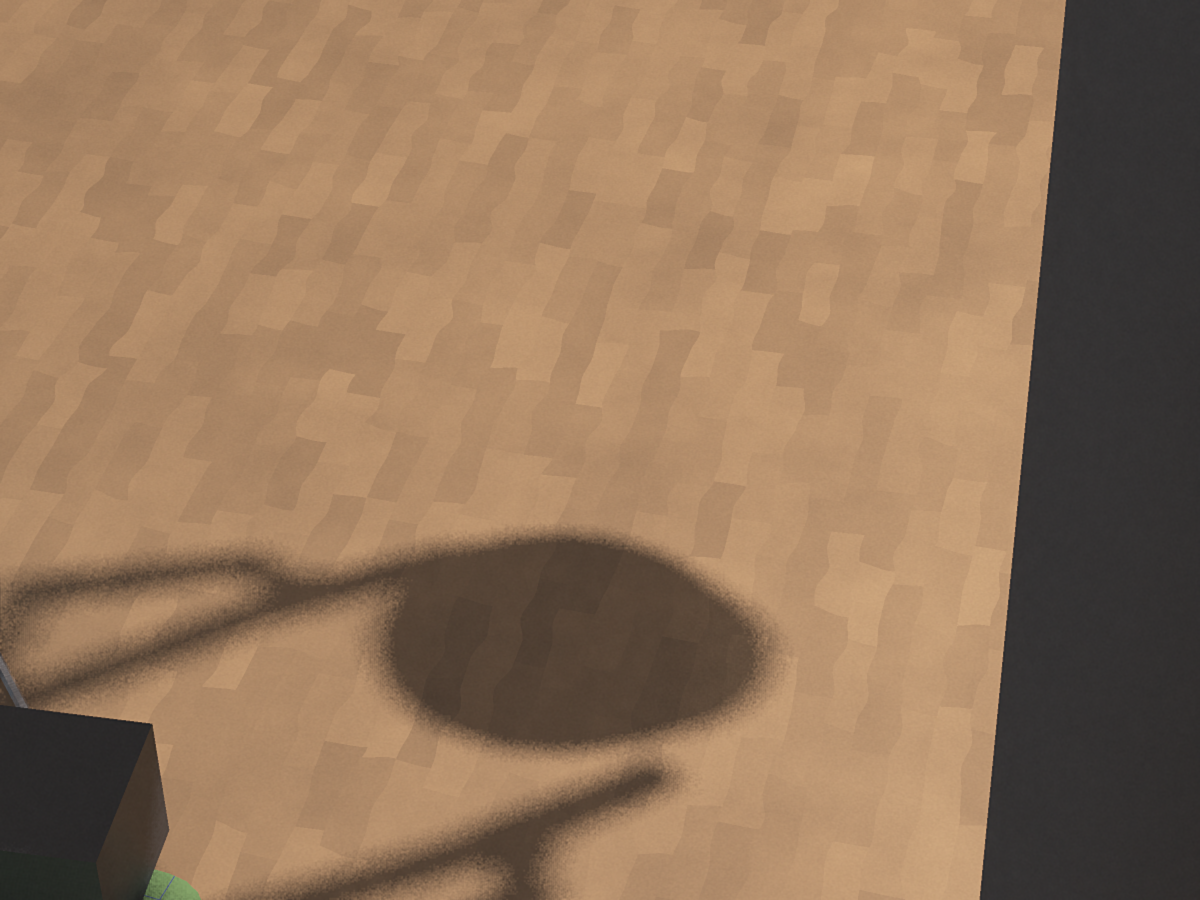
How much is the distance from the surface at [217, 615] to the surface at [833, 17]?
38.9 cm
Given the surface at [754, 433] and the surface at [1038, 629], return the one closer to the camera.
The surface at [1038, 629]
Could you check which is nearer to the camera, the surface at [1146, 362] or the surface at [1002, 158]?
The surface at [1146, 362]
